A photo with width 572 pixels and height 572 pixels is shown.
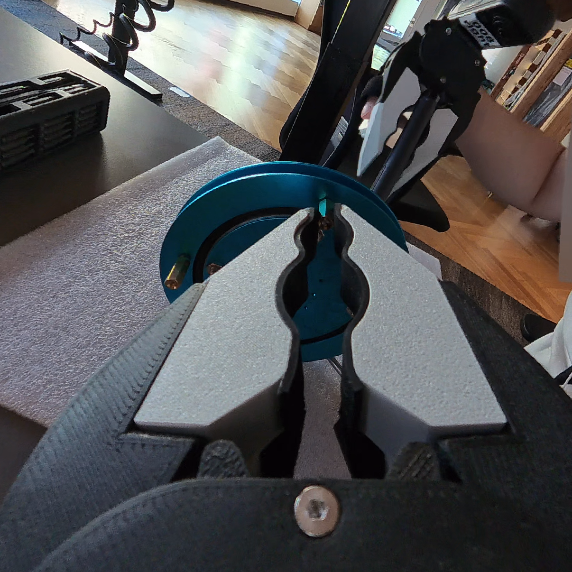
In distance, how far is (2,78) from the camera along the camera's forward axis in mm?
343

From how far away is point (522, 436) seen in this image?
6.1cm

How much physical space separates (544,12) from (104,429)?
1.128 ft

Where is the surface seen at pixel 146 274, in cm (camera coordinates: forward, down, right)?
(24.5, -0.9, -8.3)

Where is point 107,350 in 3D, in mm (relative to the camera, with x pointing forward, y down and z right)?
(204, 29, -85)

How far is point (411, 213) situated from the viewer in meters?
1.13

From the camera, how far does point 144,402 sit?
0.244ft

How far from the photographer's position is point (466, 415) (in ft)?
0.21

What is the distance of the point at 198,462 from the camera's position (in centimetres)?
6.6

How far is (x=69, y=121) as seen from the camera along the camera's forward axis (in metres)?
0.29

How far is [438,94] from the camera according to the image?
12.53 inches

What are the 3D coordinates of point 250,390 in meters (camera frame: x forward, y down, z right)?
(0.073, 0.018, -0.006)

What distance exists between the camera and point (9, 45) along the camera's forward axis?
0.39 metres
